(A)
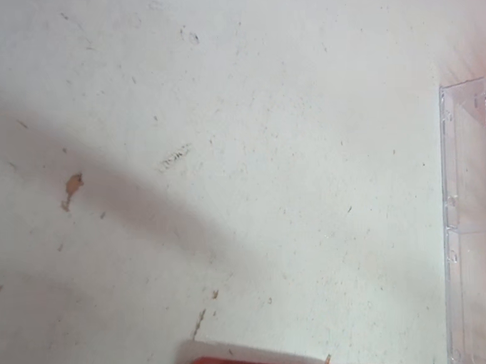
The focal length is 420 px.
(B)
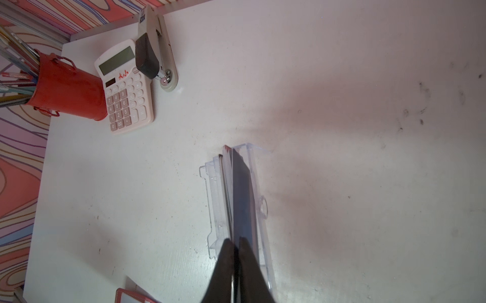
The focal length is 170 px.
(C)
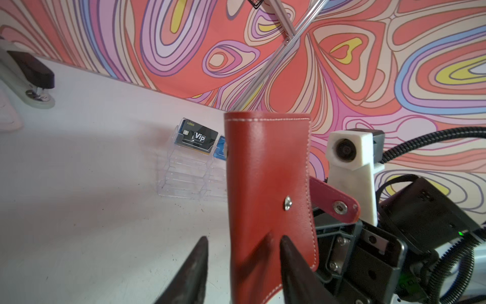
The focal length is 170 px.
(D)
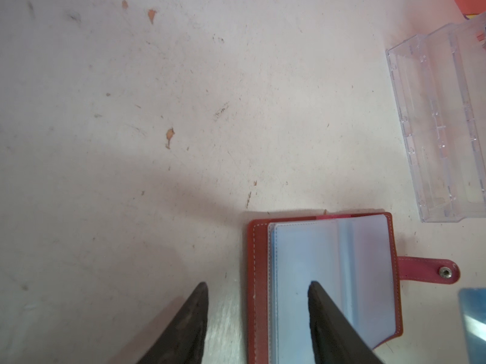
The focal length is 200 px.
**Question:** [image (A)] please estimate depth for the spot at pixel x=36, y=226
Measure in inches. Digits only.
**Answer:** 4.8

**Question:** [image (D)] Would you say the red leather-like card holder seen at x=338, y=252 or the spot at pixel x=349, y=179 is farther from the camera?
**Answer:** spot at pixel x=349, y=179

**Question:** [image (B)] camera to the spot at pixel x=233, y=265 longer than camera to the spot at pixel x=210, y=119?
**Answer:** no

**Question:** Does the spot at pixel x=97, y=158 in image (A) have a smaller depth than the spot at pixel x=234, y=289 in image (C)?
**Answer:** no

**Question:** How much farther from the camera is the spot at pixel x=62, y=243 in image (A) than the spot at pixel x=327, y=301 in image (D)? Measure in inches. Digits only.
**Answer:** 1.8

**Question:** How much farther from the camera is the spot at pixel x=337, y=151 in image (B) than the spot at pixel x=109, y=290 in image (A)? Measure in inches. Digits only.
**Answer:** 2.5

